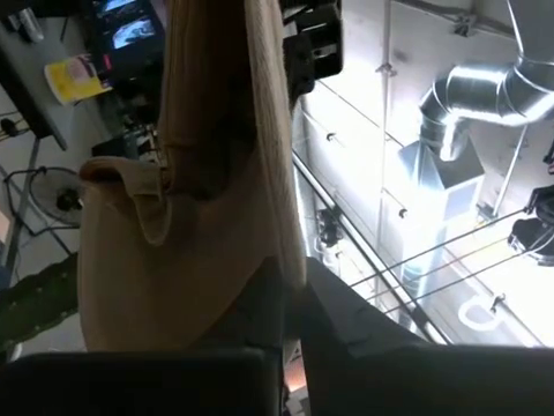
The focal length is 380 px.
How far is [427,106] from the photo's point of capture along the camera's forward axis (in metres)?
2.600

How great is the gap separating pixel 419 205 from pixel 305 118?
9.039ft

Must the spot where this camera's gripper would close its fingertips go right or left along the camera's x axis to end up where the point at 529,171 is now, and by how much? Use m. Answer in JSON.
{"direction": "right", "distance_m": 1.820}

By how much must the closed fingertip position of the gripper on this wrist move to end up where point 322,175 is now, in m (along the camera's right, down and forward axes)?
(0.655, -0.501, 5.466)

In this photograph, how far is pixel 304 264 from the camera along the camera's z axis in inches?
3.60

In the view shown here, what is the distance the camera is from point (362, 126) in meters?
4.419

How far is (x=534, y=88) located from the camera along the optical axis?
1907 mm

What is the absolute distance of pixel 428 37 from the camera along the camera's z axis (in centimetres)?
325.2

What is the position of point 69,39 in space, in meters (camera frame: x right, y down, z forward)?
(-0.639, -0.518, 1.111)

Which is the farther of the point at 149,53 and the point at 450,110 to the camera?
the point at 450,110

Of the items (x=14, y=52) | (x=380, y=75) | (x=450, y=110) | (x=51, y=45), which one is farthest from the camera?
(x=380, y=75)

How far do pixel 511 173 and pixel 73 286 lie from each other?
325.8 centimetres

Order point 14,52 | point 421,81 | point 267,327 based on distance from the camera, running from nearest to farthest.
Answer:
point 267,327, point 14,52, point 421,81

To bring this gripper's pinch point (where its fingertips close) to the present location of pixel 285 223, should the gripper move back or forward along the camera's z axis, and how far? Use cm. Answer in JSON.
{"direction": "back", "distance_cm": 1.9}

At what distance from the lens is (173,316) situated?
15.4cm

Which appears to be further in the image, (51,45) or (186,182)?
(51,45)

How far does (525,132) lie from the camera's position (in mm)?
2727

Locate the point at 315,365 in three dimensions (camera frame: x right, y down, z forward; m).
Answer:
(0.008, 0.033, 0.078)

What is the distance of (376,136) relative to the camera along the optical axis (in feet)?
14.047

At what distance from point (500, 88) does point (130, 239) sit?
2384 millimetres

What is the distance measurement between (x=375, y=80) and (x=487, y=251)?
6.559 feet

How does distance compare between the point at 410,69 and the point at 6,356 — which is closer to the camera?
the point at 6,356

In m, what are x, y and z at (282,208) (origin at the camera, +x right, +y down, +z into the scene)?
(0.001, 0.000, 0.091)

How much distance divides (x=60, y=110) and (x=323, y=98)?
431.9 cm

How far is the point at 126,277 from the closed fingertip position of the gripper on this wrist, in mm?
89

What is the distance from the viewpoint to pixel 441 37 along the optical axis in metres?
3.140

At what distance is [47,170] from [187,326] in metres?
2.959
